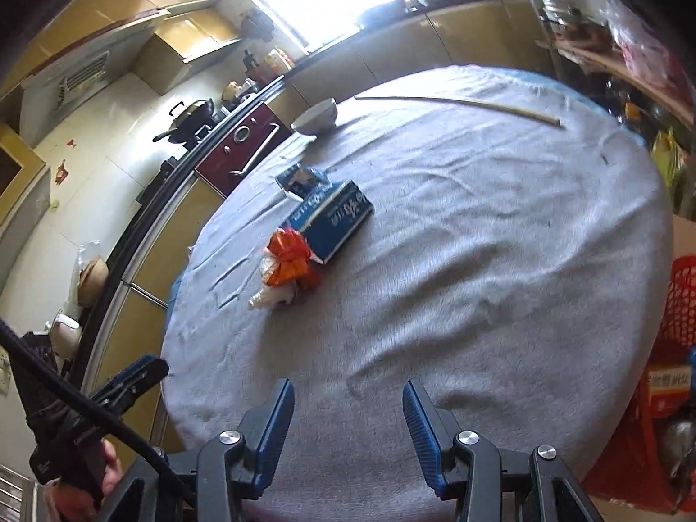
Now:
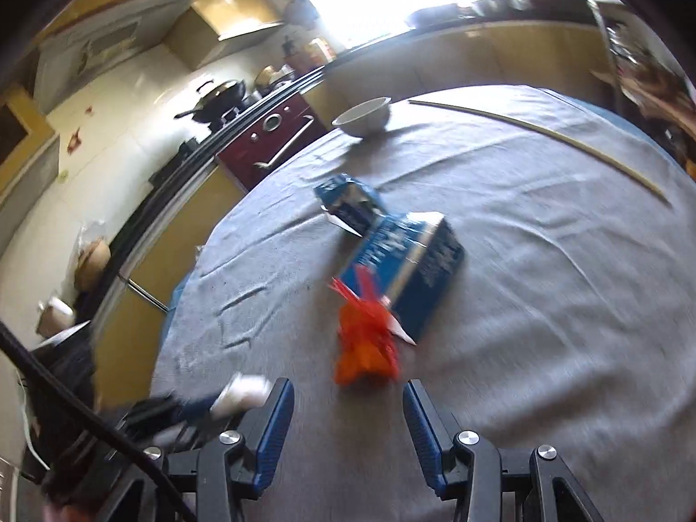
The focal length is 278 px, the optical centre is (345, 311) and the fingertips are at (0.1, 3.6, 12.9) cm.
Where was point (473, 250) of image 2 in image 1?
[387, 195]
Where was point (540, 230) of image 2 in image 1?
[438, 170]
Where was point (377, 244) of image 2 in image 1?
[306, 203]
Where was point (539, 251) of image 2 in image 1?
[436, 183]
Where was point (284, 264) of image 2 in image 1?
[260, 239]
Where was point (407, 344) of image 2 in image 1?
[322, 265]
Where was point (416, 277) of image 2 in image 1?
[326, 219]
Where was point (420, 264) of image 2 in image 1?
[330, 210]
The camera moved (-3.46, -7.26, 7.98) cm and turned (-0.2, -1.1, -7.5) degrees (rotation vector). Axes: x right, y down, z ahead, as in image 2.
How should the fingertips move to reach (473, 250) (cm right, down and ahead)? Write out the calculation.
Match in image 1: (387, 195)
Lens distortion: too large to triangulate
Estimated depth: about 20.5 cm
Right of the camera: about 10.4 cm
Down from the camera: about -5.0 cm
Offset = (right, down, depth) - fingertips = (10.4, -5.0, 20.5) - (0.1, 3.6, 12.9) = (10.3, -8.6, 7.6) cm
Between the fingers? no
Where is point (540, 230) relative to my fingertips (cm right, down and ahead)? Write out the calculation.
Match in image 1: (438, 170)
Lens distortion: too large to triangulate
Estimated depth: about 17.9 cm
Right of the camera: about 15.9 cm
Down from the camera: about -6.6 cm
Offset = (right, down, depth) - fingertips = (15.9, -6.6, 17.9) - (0.1, 3.6, 12.9) = (15.8, -10.2, 5.0) cm
Between the fingers? no
